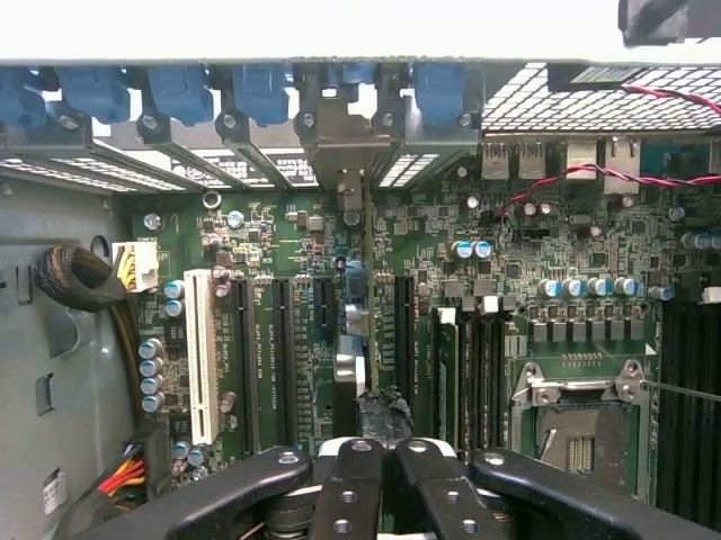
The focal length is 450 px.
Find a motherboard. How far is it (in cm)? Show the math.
Location: (507, 320)
Edges: (139, 313), (662, 331)
Apparent size = sqrt((662 - 139)^2 + (331 - 313)^2) = 523 px
Actual size ≈ 27.5 cm
Distance from the camera = focal length * actual size / apparent size = 450 * 27.5 / 523 = 23.7 cm
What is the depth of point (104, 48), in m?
0.07
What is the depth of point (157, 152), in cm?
14.2
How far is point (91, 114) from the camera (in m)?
0.11
